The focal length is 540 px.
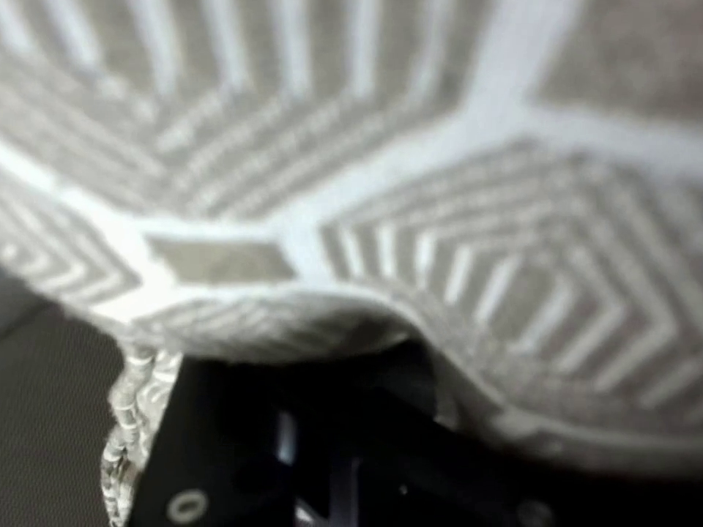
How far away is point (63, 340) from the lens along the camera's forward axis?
1.019 ft

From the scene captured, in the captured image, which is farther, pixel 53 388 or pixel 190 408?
pixel 53 388

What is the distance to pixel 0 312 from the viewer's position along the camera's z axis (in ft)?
1.306

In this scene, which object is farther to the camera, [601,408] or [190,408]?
[190,408]

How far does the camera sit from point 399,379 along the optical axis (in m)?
0.097

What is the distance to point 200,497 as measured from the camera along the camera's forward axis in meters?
0.080

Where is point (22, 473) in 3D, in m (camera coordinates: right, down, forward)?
(-0.153, 0.098, 0.263)

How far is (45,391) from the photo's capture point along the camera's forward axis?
288 millimetres

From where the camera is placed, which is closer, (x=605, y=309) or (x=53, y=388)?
(x=605, y=309)

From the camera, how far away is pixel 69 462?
26.8 centimetres

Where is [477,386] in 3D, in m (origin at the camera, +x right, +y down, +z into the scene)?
(0.020, 0.019, 0.082)

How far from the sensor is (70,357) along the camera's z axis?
11.87 inches

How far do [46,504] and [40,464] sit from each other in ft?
0.063

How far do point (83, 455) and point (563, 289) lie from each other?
27.4cm

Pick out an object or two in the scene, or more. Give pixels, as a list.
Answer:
- beige fabric (540, 219)

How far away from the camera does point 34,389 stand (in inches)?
11.38

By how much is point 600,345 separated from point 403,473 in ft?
0.117
